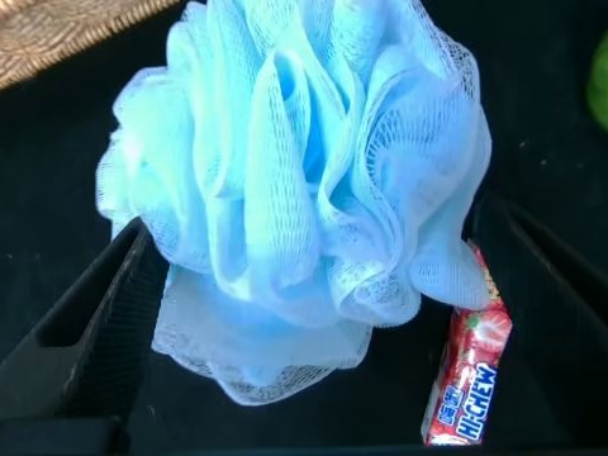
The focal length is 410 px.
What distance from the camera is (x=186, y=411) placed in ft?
0.818

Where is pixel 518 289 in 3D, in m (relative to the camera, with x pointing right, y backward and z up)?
(0.052, -0.101, -0.015)

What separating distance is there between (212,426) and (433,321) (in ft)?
0.491

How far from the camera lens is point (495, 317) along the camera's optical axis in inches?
8.03

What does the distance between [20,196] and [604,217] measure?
299 millimetres

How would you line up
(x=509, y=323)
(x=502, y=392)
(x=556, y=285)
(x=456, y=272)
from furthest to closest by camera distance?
(x=502, y=392)
(x=509, y=323)
(x=456, y=272)
(x=556, y=285)

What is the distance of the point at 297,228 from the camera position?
0.092 meters

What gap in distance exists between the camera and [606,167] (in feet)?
0.645

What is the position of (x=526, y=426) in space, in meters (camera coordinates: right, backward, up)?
(0.128, -0.239, -0.115)

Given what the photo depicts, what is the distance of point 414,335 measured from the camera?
0.746 ft

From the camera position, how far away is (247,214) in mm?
94

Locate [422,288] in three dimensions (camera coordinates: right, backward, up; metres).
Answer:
(0.034, -0.119, -0.017)

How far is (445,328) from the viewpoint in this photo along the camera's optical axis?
22.6cm

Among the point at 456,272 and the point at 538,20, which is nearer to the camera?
the point at 456,272

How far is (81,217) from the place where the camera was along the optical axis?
21.4cm

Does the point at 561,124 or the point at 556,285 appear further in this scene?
the point at 561,124

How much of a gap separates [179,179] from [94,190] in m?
0.135

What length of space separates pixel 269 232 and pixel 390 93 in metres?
0.041

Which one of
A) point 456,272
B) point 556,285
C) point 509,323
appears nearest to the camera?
point 556,285

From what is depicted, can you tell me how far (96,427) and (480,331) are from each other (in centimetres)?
19.1

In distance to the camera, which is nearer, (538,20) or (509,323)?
(538,20)

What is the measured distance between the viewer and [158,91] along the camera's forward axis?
0.103 meters

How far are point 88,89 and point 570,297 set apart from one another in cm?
21.0
